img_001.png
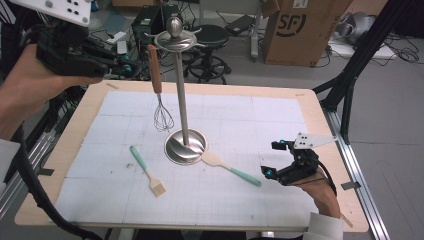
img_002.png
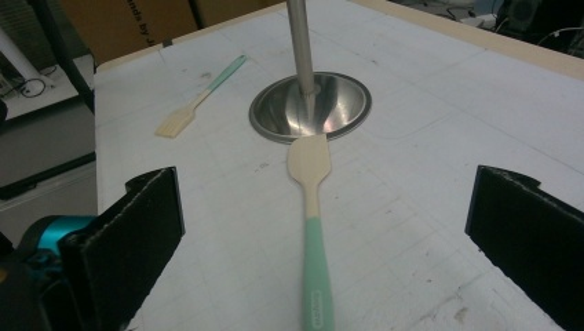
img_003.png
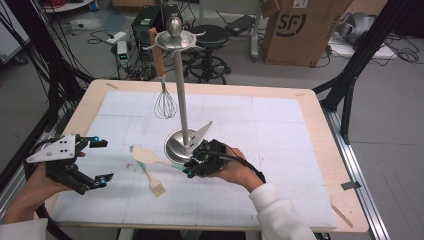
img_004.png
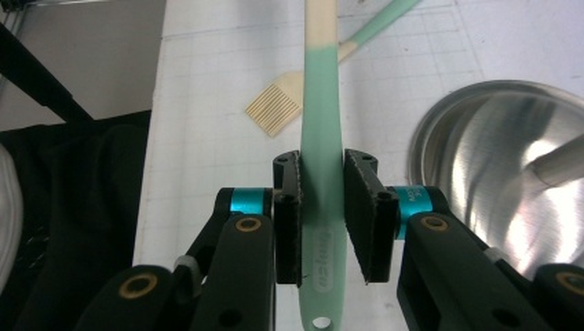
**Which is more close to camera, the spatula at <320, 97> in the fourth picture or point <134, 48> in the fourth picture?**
the spatula at <320, 97> in the fourth picture

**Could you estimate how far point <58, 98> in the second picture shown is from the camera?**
1.605 m

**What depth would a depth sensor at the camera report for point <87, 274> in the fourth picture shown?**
0.283 m

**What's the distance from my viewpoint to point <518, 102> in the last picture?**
0.201 m

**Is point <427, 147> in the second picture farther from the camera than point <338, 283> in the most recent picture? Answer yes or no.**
yes

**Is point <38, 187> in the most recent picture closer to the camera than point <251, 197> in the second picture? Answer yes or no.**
no

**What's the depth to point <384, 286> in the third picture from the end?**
0.197 m

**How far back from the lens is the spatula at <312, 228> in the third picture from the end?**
0.234 m

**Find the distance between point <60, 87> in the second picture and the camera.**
1.693 m

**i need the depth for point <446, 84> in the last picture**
0.215 m

